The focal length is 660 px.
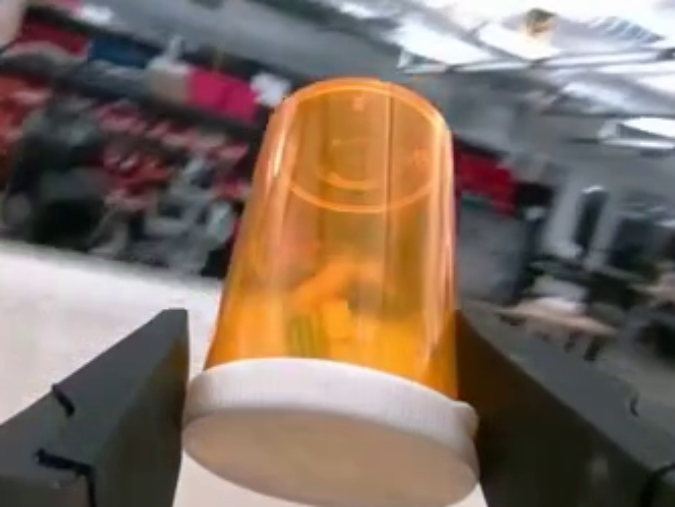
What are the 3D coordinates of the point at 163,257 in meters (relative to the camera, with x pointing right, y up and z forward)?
(-0.609, -0.014, 2.248)

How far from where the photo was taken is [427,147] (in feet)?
0.37

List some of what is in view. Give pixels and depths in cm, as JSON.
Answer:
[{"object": "bottle", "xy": [336, 294], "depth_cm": 9.2}]

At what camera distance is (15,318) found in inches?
14.92

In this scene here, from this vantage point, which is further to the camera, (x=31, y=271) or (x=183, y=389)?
(x=31, y=271)

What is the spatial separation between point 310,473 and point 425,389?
0.96 inches

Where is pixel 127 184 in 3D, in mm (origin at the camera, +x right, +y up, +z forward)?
(-729, 239, 2203)

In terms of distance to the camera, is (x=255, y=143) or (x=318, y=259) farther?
(x=255, y=143)

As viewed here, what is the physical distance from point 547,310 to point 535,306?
0.206 ft

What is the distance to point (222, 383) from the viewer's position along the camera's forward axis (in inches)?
3.37

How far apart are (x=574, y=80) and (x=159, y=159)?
3.56m

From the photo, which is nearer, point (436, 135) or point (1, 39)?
point (436, 135)

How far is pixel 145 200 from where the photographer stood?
7.295 ft

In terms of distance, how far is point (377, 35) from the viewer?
459.2 cm

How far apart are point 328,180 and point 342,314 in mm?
23

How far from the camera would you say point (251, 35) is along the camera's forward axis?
438.1 cm

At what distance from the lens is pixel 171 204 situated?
224.1 centimetres

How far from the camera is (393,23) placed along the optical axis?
15.076 feet
